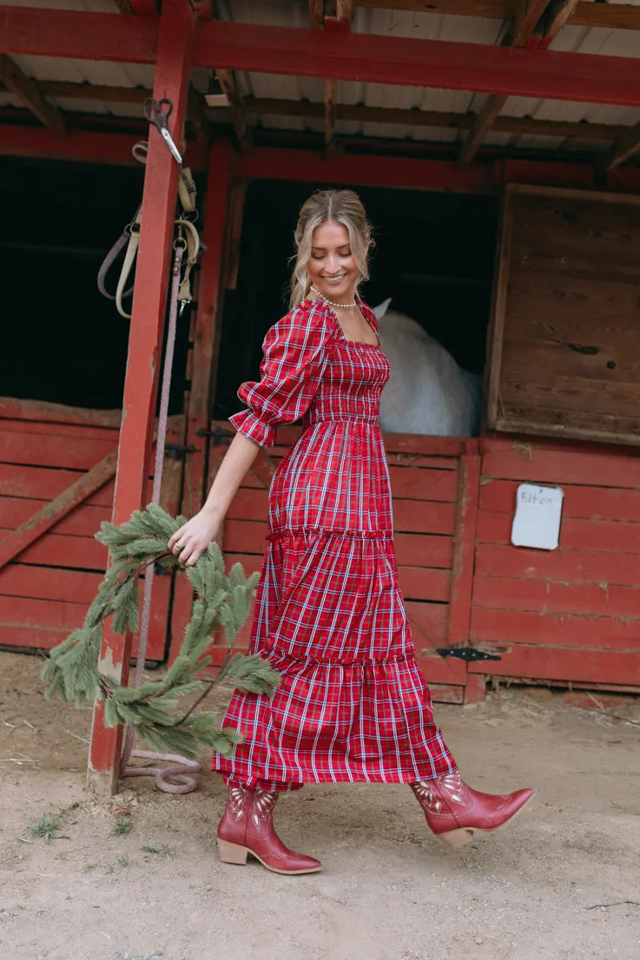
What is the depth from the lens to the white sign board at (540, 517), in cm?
438.7
